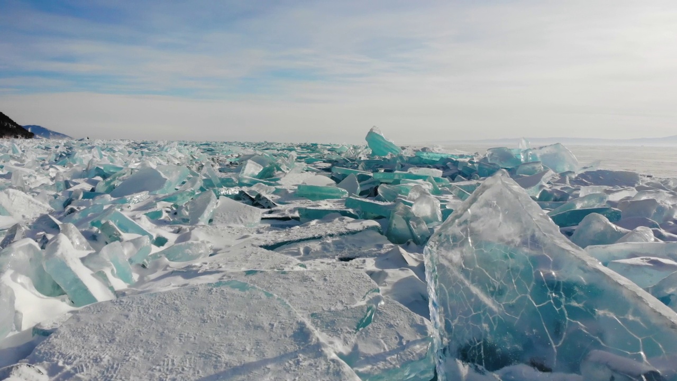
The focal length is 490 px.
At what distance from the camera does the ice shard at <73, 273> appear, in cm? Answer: Around 390.0 centimetres.
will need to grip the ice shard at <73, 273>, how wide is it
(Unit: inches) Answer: 10.0 inches
